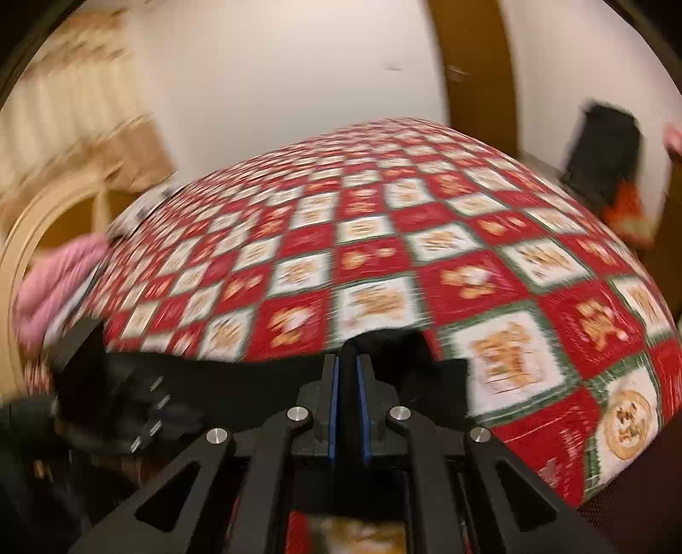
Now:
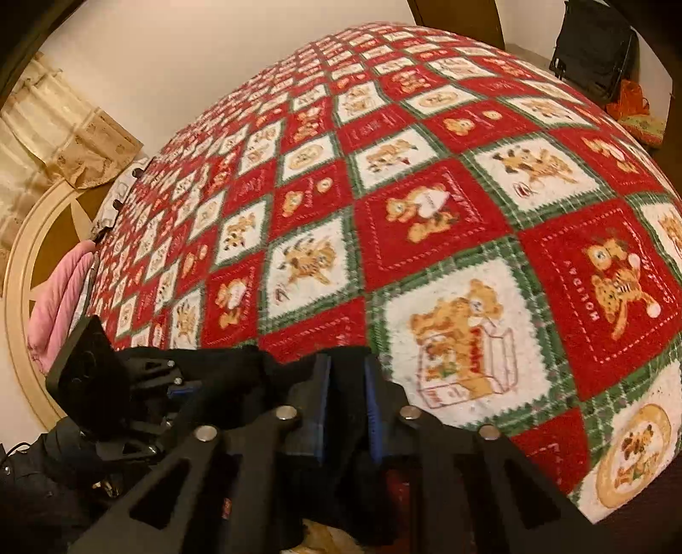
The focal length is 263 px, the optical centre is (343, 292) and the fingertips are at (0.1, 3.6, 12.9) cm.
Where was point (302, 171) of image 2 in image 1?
[362, 239]
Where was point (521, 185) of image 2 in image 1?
[536, 270]
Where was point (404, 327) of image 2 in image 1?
[467, 347]
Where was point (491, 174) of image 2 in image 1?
[516, 262]
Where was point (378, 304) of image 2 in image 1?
[445, 334]
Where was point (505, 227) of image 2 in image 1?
[527, 293]
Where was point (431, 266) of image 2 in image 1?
[480, 314]
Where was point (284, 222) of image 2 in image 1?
[348, 273]
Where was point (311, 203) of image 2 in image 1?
[374, 263]
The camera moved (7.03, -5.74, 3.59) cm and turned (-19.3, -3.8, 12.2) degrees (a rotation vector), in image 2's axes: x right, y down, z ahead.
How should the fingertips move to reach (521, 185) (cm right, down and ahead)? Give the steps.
Match in image 1: (536, 270)
Lens distortion: significant, but it mostly cancels in the depth
With the camera's turn undone = (536, 270) rotated by (19.3, 3.8, -12.2) degrees = (570, 118)
Shift in y = 118 − 185 = -67 px
Pixels from centre = 118 − 292 = -174 px
Depth = (focal length × move down − pixels from centre × move ahead) ÷ shift = (263 × (-5.74) − (-174) × 3.59) ÷ (-67) = (-1509.62 − (-624.66)) ÷ (-67) = -884.96 ÷ (-67) = 13.2 cm
Right of the camera ≈ 11.6 cm
Down from the camera ≈ -7.0 cm
From the fingertips = (right, down, depth) − fingertips = (11.6, -7.0, 13.2) − (0.1, 3.6, 12.9) = (11.5, -10.6, 0.3) cm
Between the fingers? no
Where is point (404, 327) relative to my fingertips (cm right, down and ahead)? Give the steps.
Match in image 1: (467, 347)
Lens distortion: small
With the camera's turn undone = (467, 347) rotated by (19.3, 3.8, -12.2) degrees = (489, 228)
Shift in y = 228 − 327 = -99 px
Pixels from centre = 228 − 292 = -64 px
Depth = (focal length × move down − pixels from centre × move ahead) ÷ shift = (263 × (-5.74) − (-64) × 3.59) ÷ (-99) = (-1509.62 − (-229.76)) ÷ (-99) = -1279.86 ÷ (-99) = 12.9 cm
Right of the camera = (x − centre x) × depth ÷ focal length = (404 − 343) × 12.9 ÷ 263 = 3.0 cm
Down from the camera = (y − centre y) × depth ÷ focal length = (327 − 292) × 12.9 ÷ 263 = 1.7 cm
From the fingertips = (right, down, depth) − fingertips = (3.0, 1.7, 12.9) − (0.1, 3.6, 12.9) = (2.9, -1.9, 0.0) cm
Between the fingers? no
